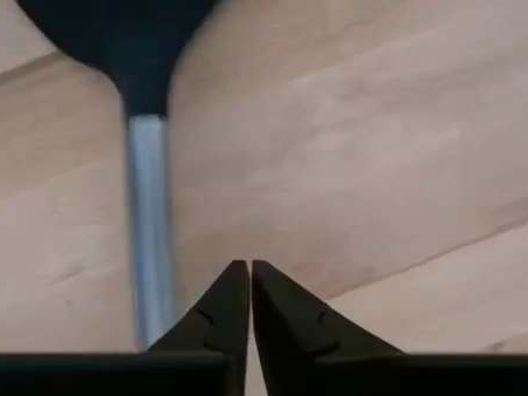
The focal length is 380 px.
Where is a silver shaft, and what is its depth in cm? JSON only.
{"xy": [150, 211], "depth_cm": 15.0}
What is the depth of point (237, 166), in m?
0.157
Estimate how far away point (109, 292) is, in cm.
16.1
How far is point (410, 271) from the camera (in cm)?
16.3
